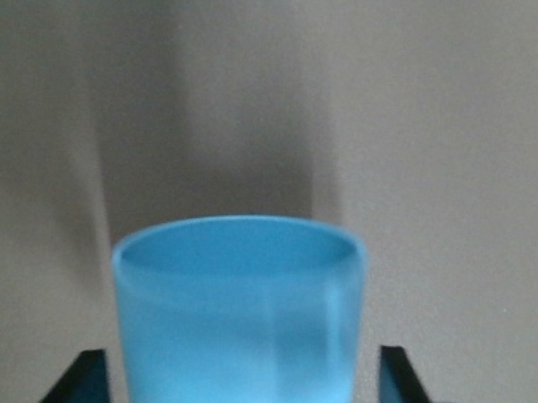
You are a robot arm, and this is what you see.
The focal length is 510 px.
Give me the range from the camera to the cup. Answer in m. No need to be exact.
0.13
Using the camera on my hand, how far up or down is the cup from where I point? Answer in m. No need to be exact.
0.03 up
